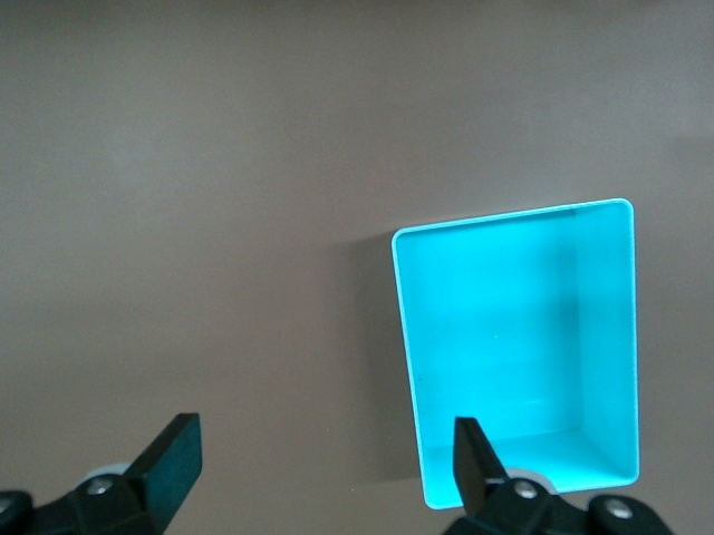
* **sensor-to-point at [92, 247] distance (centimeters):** 53.0
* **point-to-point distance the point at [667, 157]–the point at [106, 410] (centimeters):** 77.6
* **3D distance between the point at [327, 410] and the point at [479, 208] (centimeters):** 32.4
